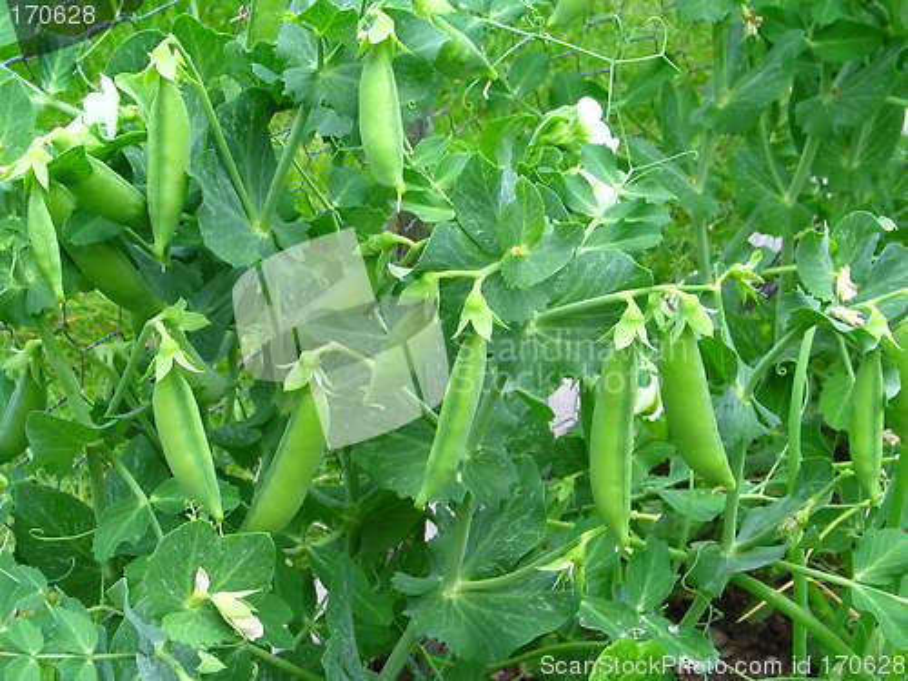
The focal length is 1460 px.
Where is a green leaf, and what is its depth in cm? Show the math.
Position in the image: (493, 616)
Endpoints: (416, 625), (576, 605)
Span in the image = √((576 - 416)² + (625 - 605)²) = 161 px
True span ≈ 6.9 cm
Depth = focal length · true span / span in the image = 1460 · 6.9 / 161 = 62.6 cm
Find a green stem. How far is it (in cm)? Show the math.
Position in the image: (77, 409)
Endpoints: (42, 315), (106, 507)
Span in the image = √((106 - 42)² + (507 - 315)²) = 202 px
True span ≈ 8.4 cm
Depth = focal length · true span / span in the image = 1460 · 8.4 / 202 = 60.7 cm
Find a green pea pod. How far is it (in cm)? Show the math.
Position in the image: (614, 442)
Endpoints: (616, 349), (618, 540)
Span in the image = √((618 - 616)² + (540 - 349)²) = 191 px
True span ≈ 7.2 cm
Depth = focal length · true span / span in the image = 1460 · 7.2 / 191 = 55.0 cm
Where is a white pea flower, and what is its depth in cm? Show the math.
Position in the image: (104, 108)
Endpoints: (104, 75), (104, 135)
Span in the image = 135 - 75 = 60 px
True span ≈ 2.4 cm
Depth = focal length · true span / span in the image = 1460 · 2.4 / 60 = 58.4 cm
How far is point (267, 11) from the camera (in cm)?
61.6
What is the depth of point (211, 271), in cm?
63.0
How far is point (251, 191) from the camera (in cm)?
59.5
